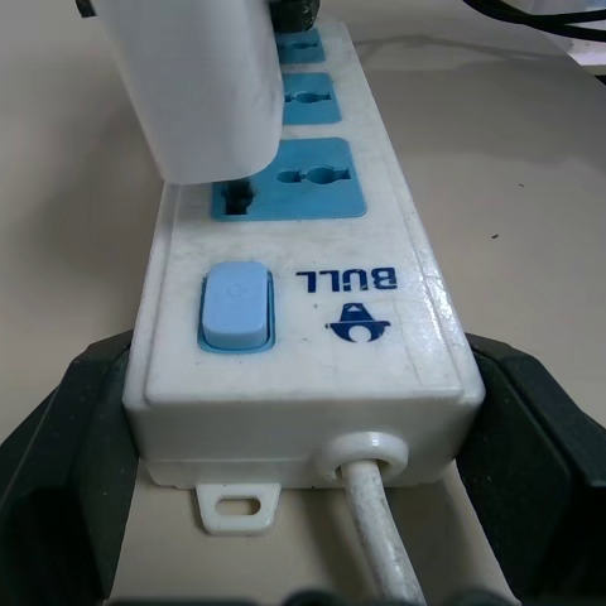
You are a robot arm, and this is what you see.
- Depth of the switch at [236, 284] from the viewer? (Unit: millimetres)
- I'd estimate 87 mm.
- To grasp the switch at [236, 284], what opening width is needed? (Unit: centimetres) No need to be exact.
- roughly 1 cm
